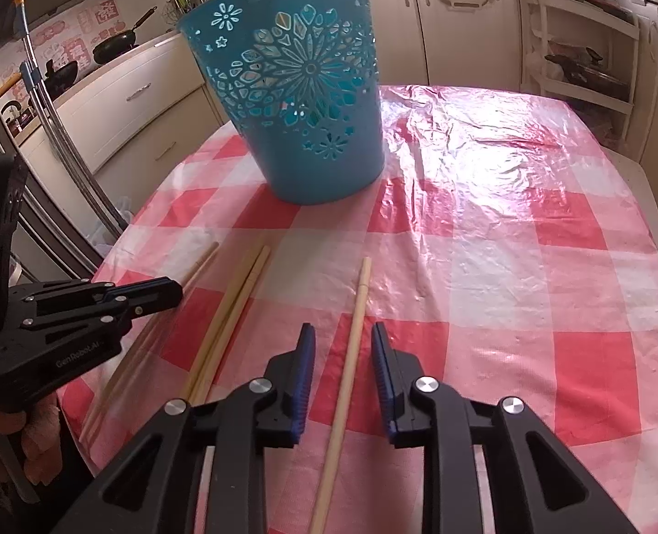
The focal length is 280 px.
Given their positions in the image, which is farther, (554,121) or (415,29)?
(415,29)

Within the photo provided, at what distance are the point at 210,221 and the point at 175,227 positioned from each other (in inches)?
1.88

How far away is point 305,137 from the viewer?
0.157 meters

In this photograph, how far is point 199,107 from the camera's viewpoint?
119.1 centimetres

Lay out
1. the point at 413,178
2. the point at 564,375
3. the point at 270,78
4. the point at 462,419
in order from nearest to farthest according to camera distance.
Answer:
the point at 462,419 < the point at 564,375 < the point at 270,78 < the point at 413,178

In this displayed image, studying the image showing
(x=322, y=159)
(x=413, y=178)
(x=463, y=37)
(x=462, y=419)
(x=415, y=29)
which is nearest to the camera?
(x=462, y=419)

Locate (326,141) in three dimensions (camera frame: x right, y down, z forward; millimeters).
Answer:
(-2, -77, 162)

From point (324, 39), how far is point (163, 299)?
0.590 ft

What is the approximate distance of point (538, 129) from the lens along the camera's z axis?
200mm

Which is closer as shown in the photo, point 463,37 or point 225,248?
point 225,248

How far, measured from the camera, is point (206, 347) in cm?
15.0

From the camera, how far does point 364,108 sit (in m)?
0.156

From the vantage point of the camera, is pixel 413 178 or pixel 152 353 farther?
pixel 413 178

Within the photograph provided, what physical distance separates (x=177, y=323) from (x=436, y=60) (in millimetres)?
1112

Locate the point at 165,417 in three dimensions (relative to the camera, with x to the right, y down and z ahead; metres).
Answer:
(-0.047, 0.042, 0.061)

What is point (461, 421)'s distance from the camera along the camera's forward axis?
0.060m

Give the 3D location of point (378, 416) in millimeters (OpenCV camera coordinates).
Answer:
(20, 63, 105)

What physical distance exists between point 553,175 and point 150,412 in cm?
32.7

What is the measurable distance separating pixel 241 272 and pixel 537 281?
7.00 inches

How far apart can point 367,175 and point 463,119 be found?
13.9 centimetres

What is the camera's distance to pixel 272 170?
189 millimetres

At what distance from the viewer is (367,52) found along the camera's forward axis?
131 mm

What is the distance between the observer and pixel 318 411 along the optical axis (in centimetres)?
11.4
